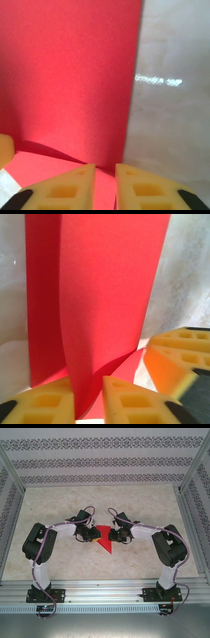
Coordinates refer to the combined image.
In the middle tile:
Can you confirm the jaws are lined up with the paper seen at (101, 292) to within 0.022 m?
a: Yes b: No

b

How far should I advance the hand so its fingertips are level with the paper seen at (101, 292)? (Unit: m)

0.011 m

